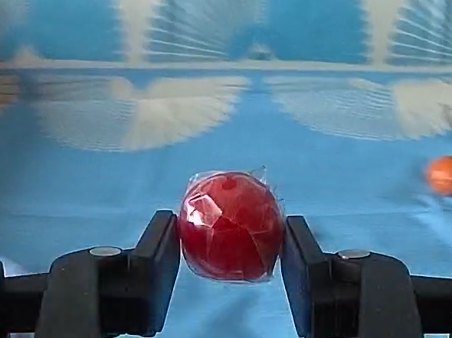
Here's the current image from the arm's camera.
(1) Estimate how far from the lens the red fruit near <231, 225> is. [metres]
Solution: I'd say 0.124 m.
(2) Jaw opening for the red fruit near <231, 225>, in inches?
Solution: About 0.9 in, judging by the image.
